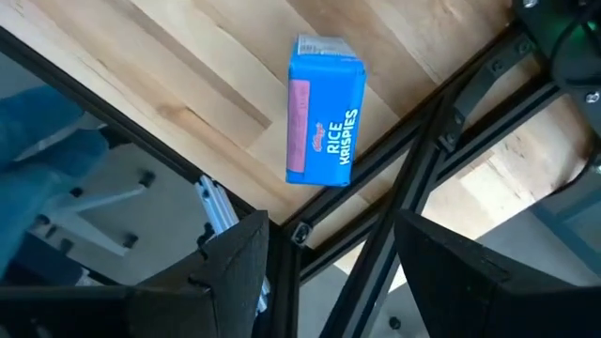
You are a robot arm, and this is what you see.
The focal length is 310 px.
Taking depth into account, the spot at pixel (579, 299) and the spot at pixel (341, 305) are 177 millimeters apart.
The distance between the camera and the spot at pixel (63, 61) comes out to 276 millimeters.
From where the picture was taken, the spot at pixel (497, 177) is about 326 millimeters away.
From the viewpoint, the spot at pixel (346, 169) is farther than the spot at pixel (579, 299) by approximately 144 millimeters.
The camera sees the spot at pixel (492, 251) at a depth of 72 millimeters.
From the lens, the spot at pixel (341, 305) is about 201 millimeters away.
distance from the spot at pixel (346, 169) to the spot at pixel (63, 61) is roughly 281 millimeters
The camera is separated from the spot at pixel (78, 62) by 276 millimeters.
